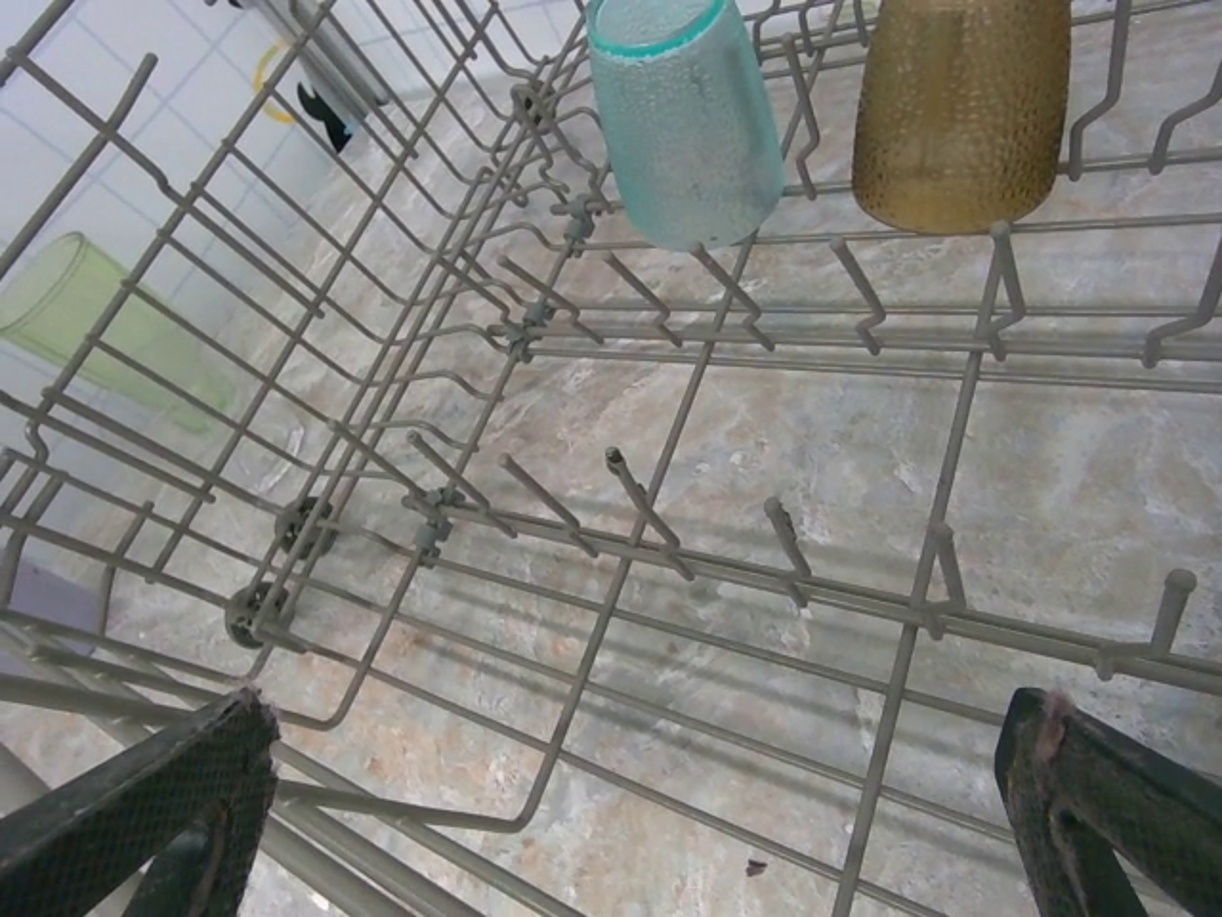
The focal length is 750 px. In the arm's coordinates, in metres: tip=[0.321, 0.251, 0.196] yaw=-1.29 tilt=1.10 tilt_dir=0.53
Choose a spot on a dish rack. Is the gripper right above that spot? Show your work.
Dish rack: at (472, 591)
Spot straight below the gripper: (897, 862)
Error right in the image ≈ -0.176 m
Error up in the image ≈ 0.126 m
Image right, in the arm's axes = (cos(yaw), sin(yaw)) = (cos(-1.29), sin(-1.29)) = (0.277, -0.961)
Image up, in the arm's axes = (-sin(yaw), cos(yaw)) = (0.961, 0.277)
Move = error right × image right + error up × image up = -0.176 × (0.277, -0.961) + 0.126 × (0.961, 0.277) = (0.072, 0.204) m
New position = tip + move = (0.321, 0.251) + (0.072, 0.204) = (0.393, 0.455) m
Distance to move = √(0.072² + 0.204²) = 0.216 m
Lined up (within 0.02 m)? 0.216 ≥ 0.02, so no
